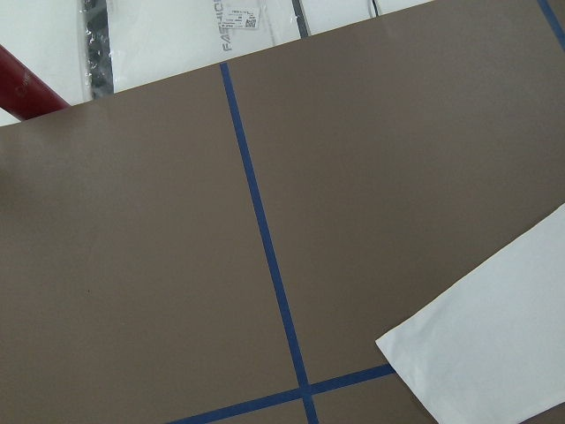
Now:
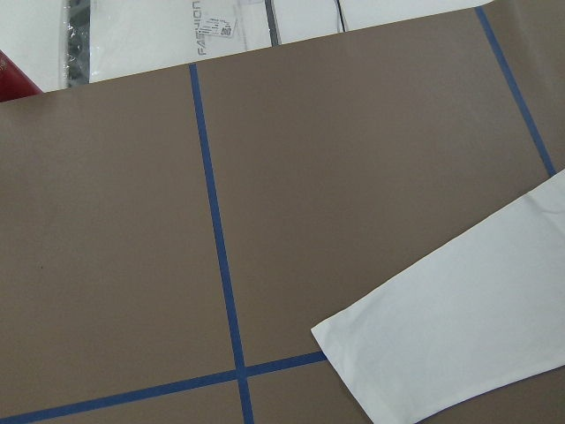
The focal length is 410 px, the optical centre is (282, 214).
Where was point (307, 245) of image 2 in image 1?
[363, 250]
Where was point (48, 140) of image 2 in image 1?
[81, 156]
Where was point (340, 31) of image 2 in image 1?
[373, 15]
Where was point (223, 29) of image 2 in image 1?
[248, 21]
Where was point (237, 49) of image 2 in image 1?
[265, 41]
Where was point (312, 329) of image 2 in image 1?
[377, 341]
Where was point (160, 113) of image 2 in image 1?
[194, 119]
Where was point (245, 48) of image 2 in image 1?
[273, 39]
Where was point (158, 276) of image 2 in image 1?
[209, 293]
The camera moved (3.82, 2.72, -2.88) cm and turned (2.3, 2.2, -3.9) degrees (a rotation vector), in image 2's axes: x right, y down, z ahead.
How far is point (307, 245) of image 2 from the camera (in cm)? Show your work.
In image 1: (363, 250)
Lens distortion: small
Without the rotation = (363, 250) rotated by (-2.3, -2.2, 3.9) degrees = (344, 271)
Shift in x = 344 - 307 = 37 px
Pixels from centre = 344 - 282 = 62 px
Depth = (focal length · move right - pixels from centre · move ahead) / shift = (410 · 3.82 - 62 · (-2.88)) / 37 = (1566.2 - (-178.56)) / 37 = 1744.76 / 37 = 47.2 cm
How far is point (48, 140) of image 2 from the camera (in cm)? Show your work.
In image 1: (81, 156)
Lens distortion: small
Without the rotation = (81, 156) rotated by (-2.3, -2.2, 3.9) degrees = (66, 157)
Shift in x = 66 - 48 = 18 px
Pixels from centre = 66 - 282 = -216 px
Depth = (focal length · move right - pixels from centre · move ahead) / shift = (410 · 3.82 - (-216) · (-2.88)) / 18 = (1566.2 - 622.08) / 18 = 944.12 / 18 = 52.5 cm
